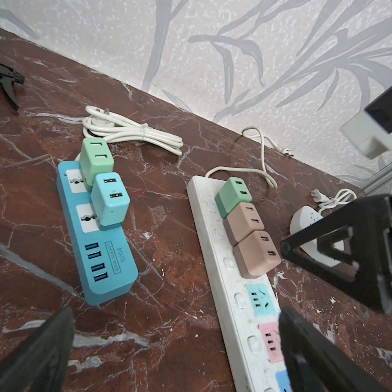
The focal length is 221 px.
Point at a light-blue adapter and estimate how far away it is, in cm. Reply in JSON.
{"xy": [110, 199], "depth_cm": 21.2}
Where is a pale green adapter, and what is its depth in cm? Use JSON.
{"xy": [96, 157], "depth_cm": 23.5}
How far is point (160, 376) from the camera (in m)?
0.210
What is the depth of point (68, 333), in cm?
9.1
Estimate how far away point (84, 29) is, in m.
0.472
